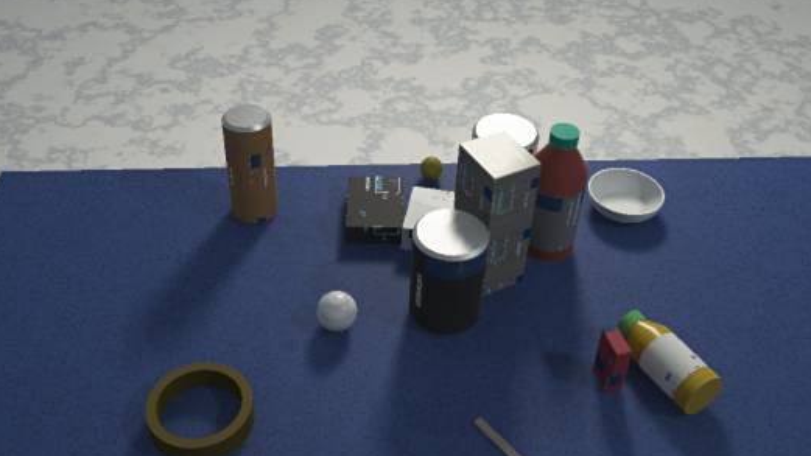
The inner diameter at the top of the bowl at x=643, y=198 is 8 centimeters.
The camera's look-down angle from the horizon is 41 deg.
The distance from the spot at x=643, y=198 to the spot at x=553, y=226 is 17 centimeters.
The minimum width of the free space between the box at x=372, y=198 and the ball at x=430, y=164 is 3 centimeters.
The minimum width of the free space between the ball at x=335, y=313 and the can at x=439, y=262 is 5 centimeters.
